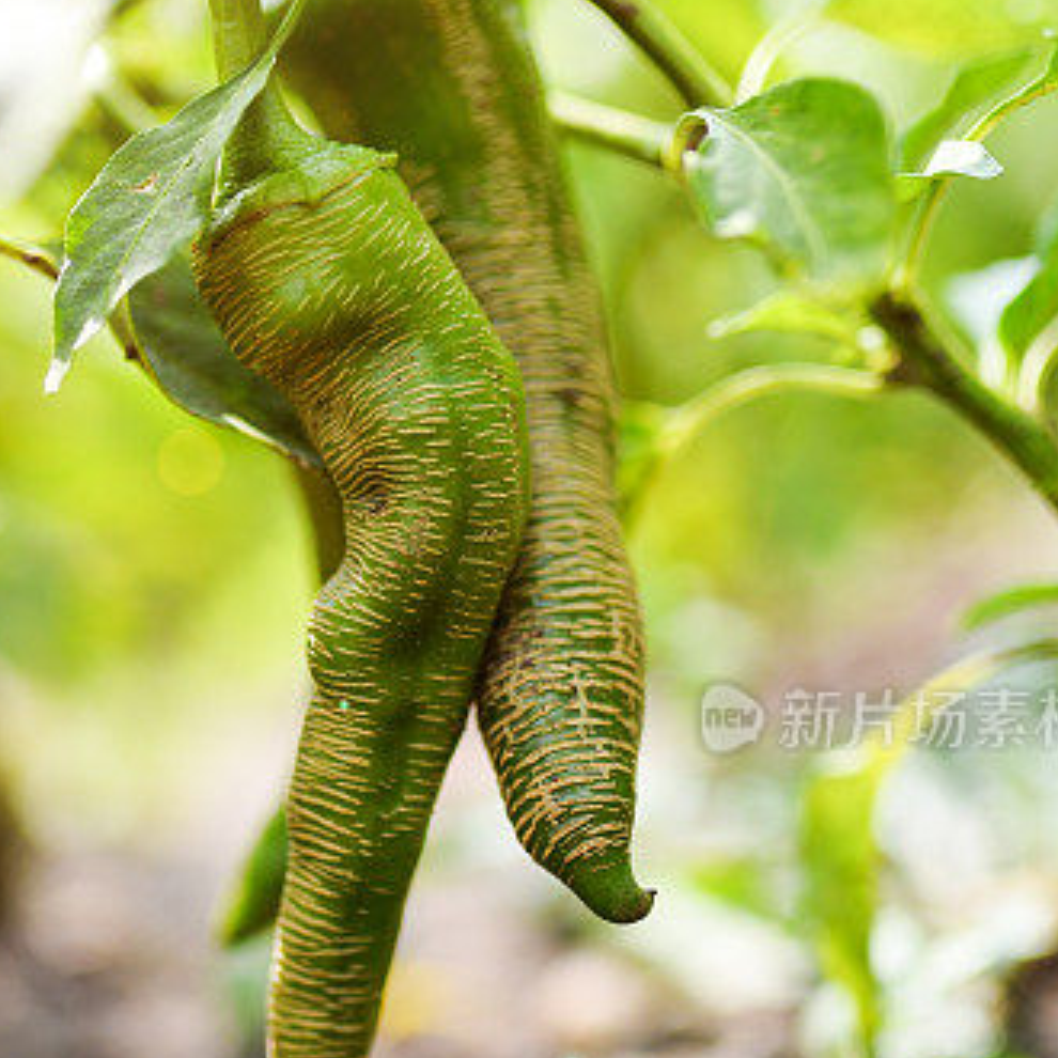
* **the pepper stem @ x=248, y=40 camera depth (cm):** 22.3
